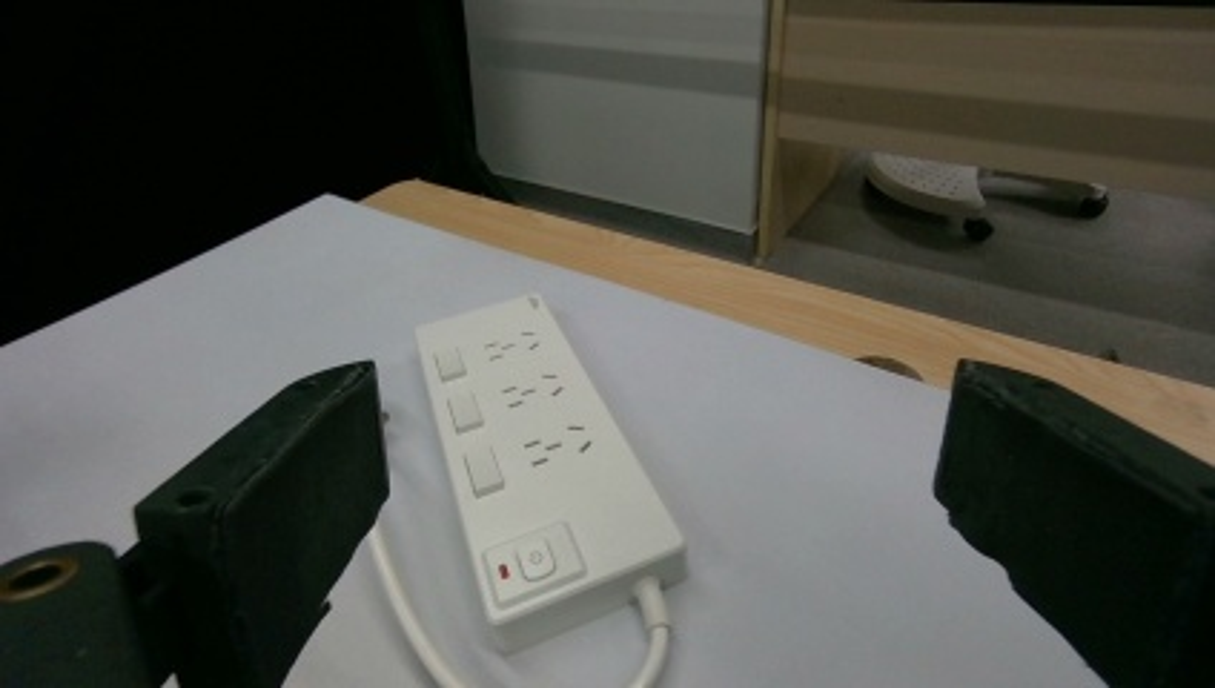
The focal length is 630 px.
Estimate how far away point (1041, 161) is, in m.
1.174
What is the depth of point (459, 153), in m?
1.543
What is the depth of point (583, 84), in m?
1.613
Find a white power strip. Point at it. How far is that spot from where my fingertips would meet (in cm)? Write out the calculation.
Where the fingertips would meet: at (655, 379), depth ~ 11.2 cm
White power strip: at (571, 531), depth ~ 26.6 cm
Forward = object depth - fingertip depth = 26.6 - 11.2 = 15.4 cm
Right of the fingertips ~ -2.4 cm
Down from the fingertips ~ 7.4 cm
Total distance = sqrt(forward**2 + right**2 + down**2) = sqrt(15.4**2 + (-2.4)**2 + 7.4**2) = 17.3 cm
